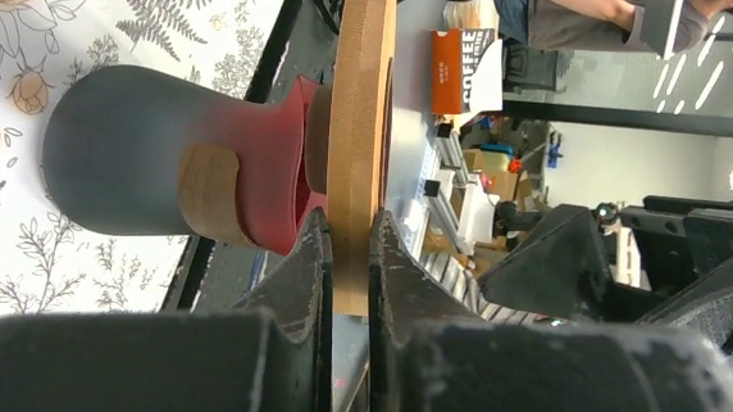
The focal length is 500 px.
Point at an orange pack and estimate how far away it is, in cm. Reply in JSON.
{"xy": [464, 54], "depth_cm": 77.0}
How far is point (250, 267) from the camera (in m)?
0.404
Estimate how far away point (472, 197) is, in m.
1.100
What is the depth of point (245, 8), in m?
0.361
